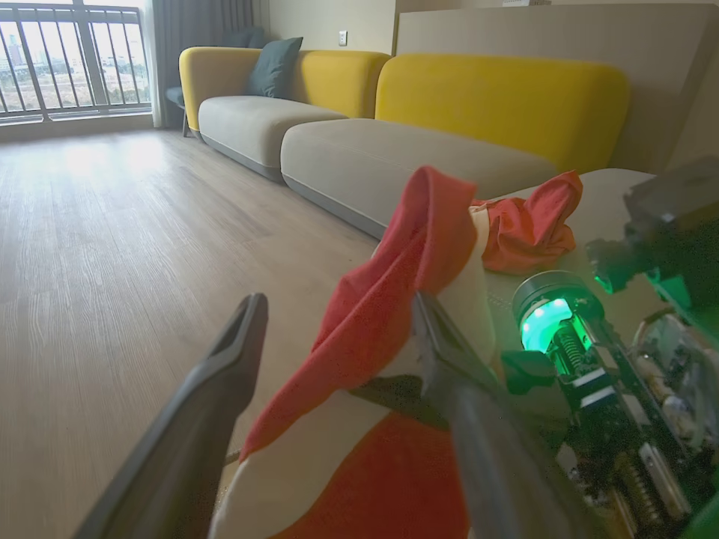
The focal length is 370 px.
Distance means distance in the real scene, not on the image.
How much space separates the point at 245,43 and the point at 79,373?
3245 millimetres

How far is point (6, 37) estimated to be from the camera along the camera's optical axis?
249.9 cm

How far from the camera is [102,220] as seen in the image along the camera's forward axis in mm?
1508

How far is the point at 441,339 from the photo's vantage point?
0.290 ft

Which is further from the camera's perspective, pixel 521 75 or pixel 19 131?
pixel 19 131

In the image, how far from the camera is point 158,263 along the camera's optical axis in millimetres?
1242

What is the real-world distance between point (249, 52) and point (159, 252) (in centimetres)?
205.8

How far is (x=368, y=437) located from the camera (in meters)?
0.16

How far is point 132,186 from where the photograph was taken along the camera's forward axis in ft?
6.16

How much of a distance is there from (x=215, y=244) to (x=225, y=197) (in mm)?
511

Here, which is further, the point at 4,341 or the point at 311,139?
the point at 311,139

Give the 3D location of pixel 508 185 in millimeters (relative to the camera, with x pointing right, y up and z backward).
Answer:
(457, 260, -1127)

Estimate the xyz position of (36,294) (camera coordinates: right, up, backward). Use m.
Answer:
(-0.978, -0.077, -1.055)

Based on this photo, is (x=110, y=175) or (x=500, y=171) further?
(x=110, y=175)

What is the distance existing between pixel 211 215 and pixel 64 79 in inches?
103.23

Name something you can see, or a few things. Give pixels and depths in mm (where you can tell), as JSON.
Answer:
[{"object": "yellow-backed sofa", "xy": [397, 127]}, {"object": "clothing", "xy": [391, 300], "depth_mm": 131}]

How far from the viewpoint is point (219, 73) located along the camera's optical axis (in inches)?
102.55

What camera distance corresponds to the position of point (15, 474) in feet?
2.01
